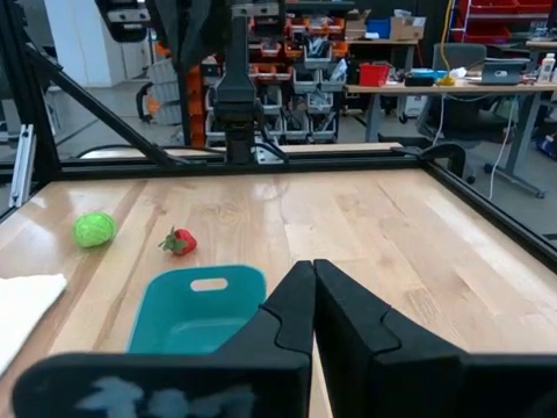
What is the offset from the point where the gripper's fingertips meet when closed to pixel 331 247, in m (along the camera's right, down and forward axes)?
(0.060, 0.032, 0.388)

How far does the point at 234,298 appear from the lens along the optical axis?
0.360m

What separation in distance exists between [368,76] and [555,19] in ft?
8.661

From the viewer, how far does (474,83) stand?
2.407 metres

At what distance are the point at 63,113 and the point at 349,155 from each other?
150.76 inches

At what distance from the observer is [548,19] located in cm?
363.2

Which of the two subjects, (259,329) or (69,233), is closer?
(259,329)

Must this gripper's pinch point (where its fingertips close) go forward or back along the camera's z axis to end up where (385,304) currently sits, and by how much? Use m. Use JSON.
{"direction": "back", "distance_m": 0.034}

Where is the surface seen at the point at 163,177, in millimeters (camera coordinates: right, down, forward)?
(-222, -61, 721)

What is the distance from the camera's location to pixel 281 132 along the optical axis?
2298 millimetres

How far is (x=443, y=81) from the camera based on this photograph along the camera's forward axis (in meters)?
2.395

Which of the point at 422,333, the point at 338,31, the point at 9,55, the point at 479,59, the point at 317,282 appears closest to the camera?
the point at 422,333

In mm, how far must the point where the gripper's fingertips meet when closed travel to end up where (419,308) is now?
321

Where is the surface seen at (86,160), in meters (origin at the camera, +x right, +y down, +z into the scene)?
(-0.383, -0.096, 0.744)

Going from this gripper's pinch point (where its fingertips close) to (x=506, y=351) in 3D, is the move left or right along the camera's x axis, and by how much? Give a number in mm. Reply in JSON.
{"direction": "right", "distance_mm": 195}

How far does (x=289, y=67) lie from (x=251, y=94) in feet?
5.410

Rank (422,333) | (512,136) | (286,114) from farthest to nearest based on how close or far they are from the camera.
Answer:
(512,136)
(286,114)
(422,333)

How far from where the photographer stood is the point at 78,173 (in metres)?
0.704

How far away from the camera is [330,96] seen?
86.47 inches

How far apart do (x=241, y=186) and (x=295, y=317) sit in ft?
2.049

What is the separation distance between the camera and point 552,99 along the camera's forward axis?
11.949 ft

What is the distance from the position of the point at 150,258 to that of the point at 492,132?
10.396ft

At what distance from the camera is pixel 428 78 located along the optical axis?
7.838 ft

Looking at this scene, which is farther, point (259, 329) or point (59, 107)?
point (59, 107)

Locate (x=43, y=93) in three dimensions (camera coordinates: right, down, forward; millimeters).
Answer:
(-415, -204, 656)

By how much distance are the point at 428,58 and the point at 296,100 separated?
2161 millimetres

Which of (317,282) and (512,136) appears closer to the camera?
(317,282)
